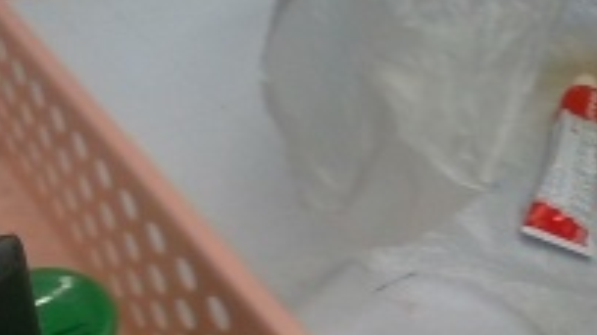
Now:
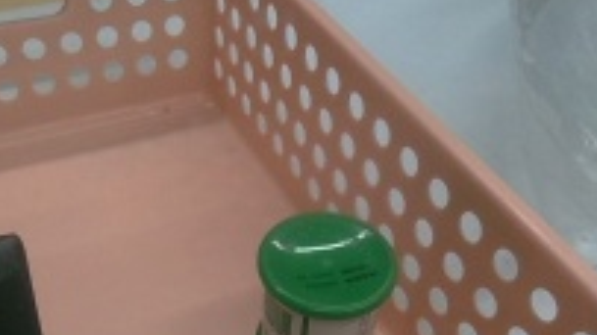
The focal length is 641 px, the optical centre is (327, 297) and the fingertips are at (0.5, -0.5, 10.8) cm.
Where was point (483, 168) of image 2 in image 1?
[191, 211]
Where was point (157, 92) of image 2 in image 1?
out of view
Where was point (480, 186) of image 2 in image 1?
[181, 231]
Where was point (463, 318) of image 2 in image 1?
out of view
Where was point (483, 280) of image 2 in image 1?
[208, 329]
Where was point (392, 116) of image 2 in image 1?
[106, 157]
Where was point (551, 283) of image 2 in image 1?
[253, 334]
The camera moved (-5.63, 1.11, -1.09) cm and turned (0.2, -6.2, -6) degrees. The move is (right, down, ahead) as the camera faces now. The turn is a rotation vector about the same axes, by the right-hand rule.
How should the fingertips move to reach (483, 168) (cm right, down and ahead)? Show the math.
Match in image 1: (191, 211)
Lens distortion: small
Corrected for the turn = (191, 211) rotated by (-0.2, 6.2, 6) degrees = (271, 205)
Parallax in x = 271 - 483 = -212 px
Pixels from centre = 271 - 327 = -56 px
Depth = (focal length * move right - pixels from centre * move ahead) / parallax = (641 * (-5.63) - (-56) * (-1.09)) / (-212) = (-3608.83 - 61.04) / (-212) = -3669.87 / (-212) = 17.3 cm
Right of the camera = (x - centre x) * depth / focal length = (483 - 327) * 17.3 / 641 = 4.2 cm
Down from the camera = (y - centre y) * depth / focal length = (168 - 297) * 17.3 / 641 = -3.5 cm
Offset = (right, down, depth) - fingertips = (4.2, -3.5, 17.3) - (0.5, -0.5, 10.8) = (3.7, -3.0, 6.5) cm
If I closed now, would that point be between the fingertips? no
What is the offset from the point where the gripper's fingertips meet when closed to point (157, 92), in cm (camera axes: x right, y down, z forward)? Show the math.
Match in image 1: out of view, so can't triangulate
Depth ~ 29.7 cm
Right of the camera = (x - centre x) * depth / focal length = (157 - 327) * 29.7 / 641 = -7.9 cm
Down from the camera = (y - centre y) * depth / focal length = (92 - 297) * 29.7 / 641 = -9.5 cm
Offset = (right, down, depth) - fingertips = (-7.9, -9.5, 29.7) - (0.5, -0.5, 10.8) = (-8.4, -9.0, 18.9) cm
If I closed now, would that point be between the fingertips? no
